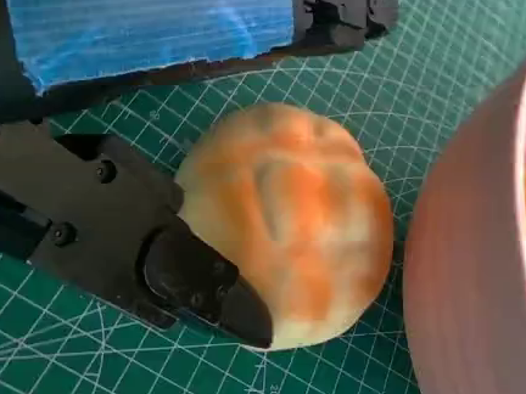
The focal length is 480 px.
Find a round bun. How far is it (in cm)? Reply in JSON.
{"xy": [286, 197], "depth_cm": 13.5}
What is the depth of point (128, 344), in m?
0.144
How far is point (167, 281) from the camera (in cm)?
8.8
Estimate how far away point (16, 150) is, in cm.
6.9
